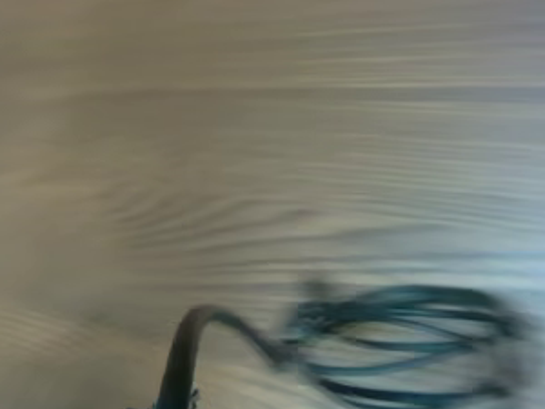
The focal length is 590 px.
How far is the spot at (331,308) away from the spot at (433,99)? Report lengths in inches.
It's about 6 in.

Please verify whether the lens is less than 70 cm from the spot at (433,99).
yes

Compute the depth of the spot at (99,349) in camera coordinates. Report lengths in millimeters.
I'd estimate 460 mm.

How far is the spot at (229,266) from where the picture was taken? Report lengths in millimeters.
437 mm.

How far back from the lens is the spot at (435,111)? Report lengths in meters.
Somewhere near 0.41 m.

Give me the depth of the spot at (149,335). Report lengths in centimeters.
About 45 cm.

